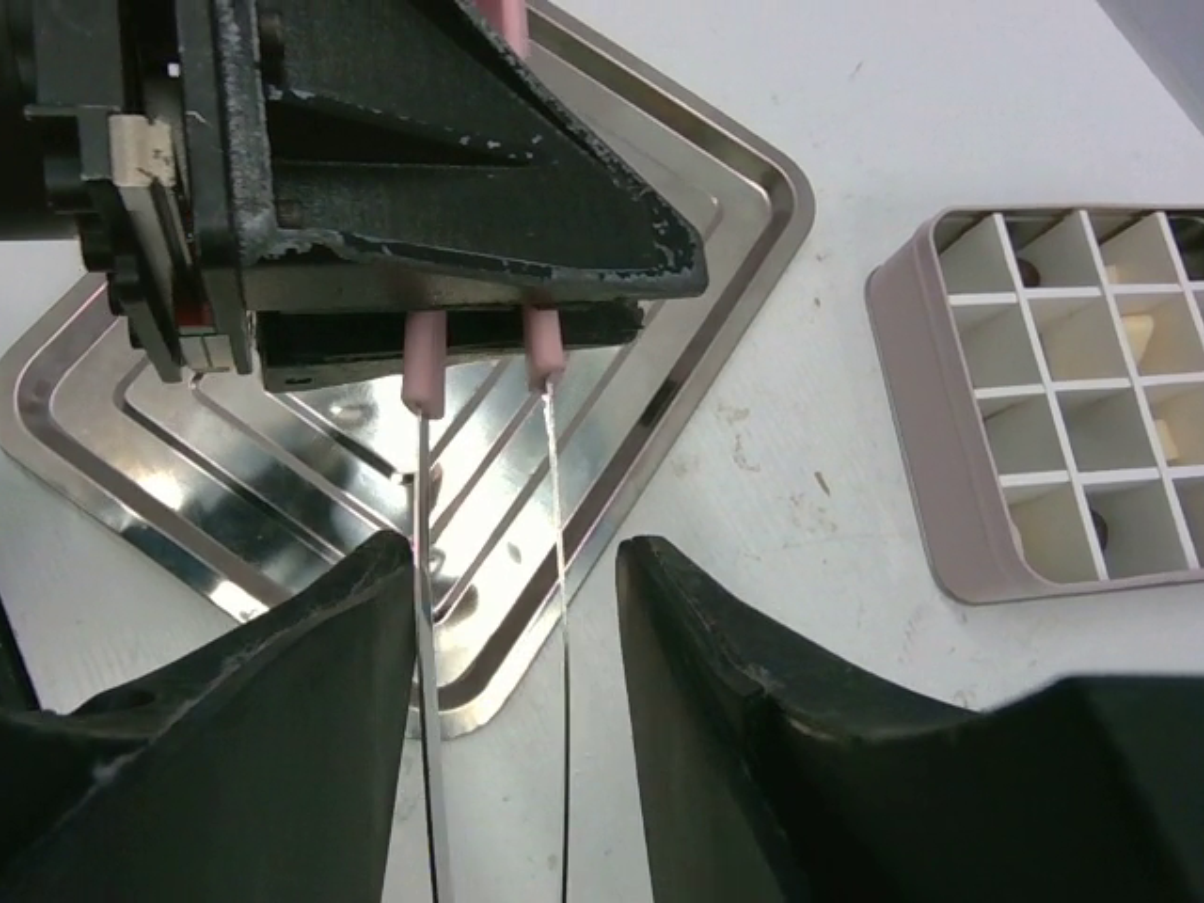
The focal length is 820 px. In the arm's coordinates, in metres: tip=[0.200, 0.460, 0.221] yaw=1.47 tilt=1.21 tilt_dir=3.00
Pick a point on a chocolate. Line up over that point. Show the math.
Chocolate: at (1137, 330)
Where the gripper would land: (463, 656)
Gap right in the image ~ 0.325 m
Gap up in the image ~ 0.157 m
Image right, in the arm's axes = (cos(yaw), sin(yaw)) = (cos(1.47), sin(1.47)) = (0.101, 0.995)
Image up, in the arm's axes = (-sin(yaw), cos(yaw)) = (-0.995, 0.101)
Move = gap right * image right + gap up * image up = 0.325 * (0.101, 0.995) + 0.157 * (-0.995, 0.101) = (-0.123, 0.339) m
Target = tip + move = (0.200, 0.460) + (-0.123, 0.339) = (0.077, 0.799) m
Length of the move = sqrt((-0.123)**2 + 0.339**2) = 0.361 m
Already lined up (within 0.02 m)? 0.361 >= 0.02, so no
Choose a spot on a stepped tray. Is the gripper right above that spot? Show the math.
Stepped tray: at (119, 433)
Where the gripper would land: (463, 656)
Gap right in the image ~ -0.153 m
Gap up in the image ~ 0.091 m
Image right, in the arm's axes = (cos(yaw), sin(yaw)) = (cos(1.47), sin(1.47)) = (0.101, 0.995)
Image up, in the arm's axes = (-sin(yaw), cos(yaw)) = (-0.995, 0.101)
Move = gap right * image right + gap up * image up = -0.153 * (0.101, 0.995) + 0.091 * (-0.995, 0.101) = (-0.106, -0.143) m
Target = tip + move = (0.200, 0.460) + (-0.106, -0.143) = (0.094, 0.317) m
Length of the move = sqrt((-0.106)**2 + (-0.143)**2) = 0.178 m
Lined up (within 0.02 m)? 0.178 >= 0.02, so no
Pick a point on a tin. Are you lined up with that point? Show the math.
Tin: at (918, 471)
Where the gripper would land: (463, 656)
Gap right in the image ~ 0.216 m
Gap up in the image ~ 0.089 m
Image right, in the arm's axes = (cos(yaw), sin(yaw)) = (cos(1.47), sin(1.47)) = (0.101, 0.995)
Image up, in the arm's axes = (-sin(yaw), cos(yaw)) = (-0.995, 0.101)
Move = gap right * image right + gap up * image up = 0.216 * (0.101, 0.995) + 0.089 * (-0.995, 0.101) = (-0.067, 0.224) m
Target = tip + move = (0.200, 0.460) + (-0.067, 0.224) = (0.133, 0.684) m
Length of the move = sqrt((-0.067)**2 + 0.224**2) = 0.234 m
Lined up (within 0.02 m)? 0.234 >= 0.02, so no
